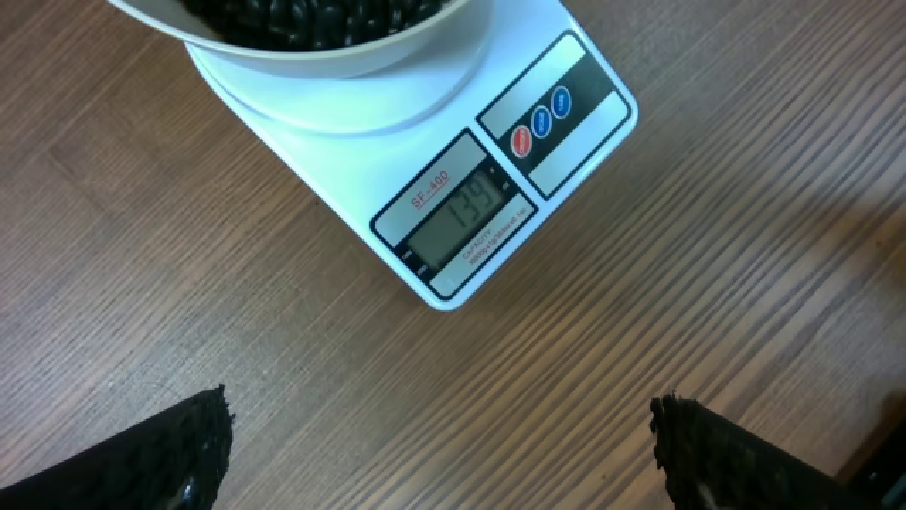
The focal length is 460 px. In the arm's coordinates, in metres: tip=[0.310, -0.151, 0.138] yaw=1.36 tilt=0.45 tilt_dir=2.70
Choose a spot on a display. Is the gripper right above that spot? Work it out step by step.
Display: at (457, 218)
Going straight down, the gripper lands at: (422, 314)
Gap right in the image ≈ 0.017 m
Gap up in the image ≈ 0.050 m
Image right, in the arm's axes = (cos(yaw), sin(yaw)) = (cos(1.36), sin(1.36)) = (0.209, 0.978)
Image up, in the arm's axes = (-sin(yaw), cos(yaw)) = (-0.978, 0.209)
Move = gap right × image right + gap up × image up = 0.017 × (0.209, 0.978) + 0.050 × (-0.978, 0.209) = (-0.045, 0.027) m
Target = tip + move = (0.310, -0.151) + (-0.045, 0.027) = (0.265, -0.124) m
Distance to move = √((-0.045)² + 0.027²) = 0.052 m
Lined up (within 0.02 m)? 0.052 ≥ 0.02, so no
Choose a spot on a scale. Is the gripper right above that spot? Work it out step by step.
Scale: at (445, 146)
Going straight down, the gripper lands at: (422, 314)
Gap right in the image ≈ 0.010 m
Gap up in the image ≈ 0.084 m
Image right, in the arm's axes = (cos(yaw), sin(yaw)) = (cos(1.36), sin(1.36)) = (0.209, 0.978)
Image up, in the arm's axes = (-sin(yaw), cos(yaw)) = (-0.978, 0.209)
Move = gap right × image right + gap up × image up = 0.010 × (0.209, 0.978) + 0.084 × (-0.978, 0.209) = (-0.080, 0.027) m
Target = tip + move = (0.310, -0.151) + (-0.080, 0.027) = (0.230, -0.124) m
Distance to move = √((-0.080)² + 0.027²) = 0.084 m
Lined up (within 0.02 m)? 0.084 ≥ 0.02, so no
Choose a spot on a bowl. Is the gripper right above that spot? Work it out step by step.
Bowl: at (344, 63)
Going straight down, the gripper lands at: (422, 314)
Gap right in the image ≈ -0.028 m
Gap up in the image ≈ 0.093 m
Image right, in the arm's axes = (cos(yaw), sin(yaw)) = (cos(1.36), sin(1.36)) = (0.209, 0.978)
Image up, in the arm's axes = (-sin(yaw), cos(yaw)) = (-0.978, 0.209)
Move = gap right × image right + gap up × image up = -0.028 × (0.209, 0.978) + 0.093 × (-0.978, 0.209) = (-0.097, -0.008) m
Target = tip + move = (0.310, -0.151) + (-0.097, -0.008) = (0.213, -0.159) m
Distance to move = √((-0.097)² + (-0.008)²) = 0.097 m
Lined up (within 0.02 m)? 0.097 ≥ 0.02, so no
